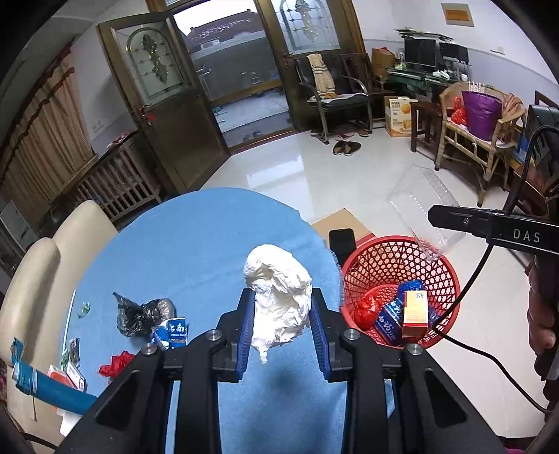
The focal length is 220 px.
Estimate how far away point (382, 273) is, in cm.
44.0
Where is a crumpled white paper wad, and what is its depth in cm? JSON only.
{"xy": [278, 290], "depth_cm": 11.6}
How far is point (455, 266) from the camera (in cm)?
78.1
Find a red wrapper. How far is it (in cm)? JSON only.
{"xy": [367, 309], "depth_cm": 38.4}
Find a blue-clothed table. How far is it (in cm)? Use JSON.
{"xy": [196, 244], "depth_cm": 49.3}
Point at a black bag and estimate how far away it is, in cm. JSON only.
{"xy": [139, 314], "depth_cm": 31.4}
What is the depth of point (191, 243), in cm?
50.0
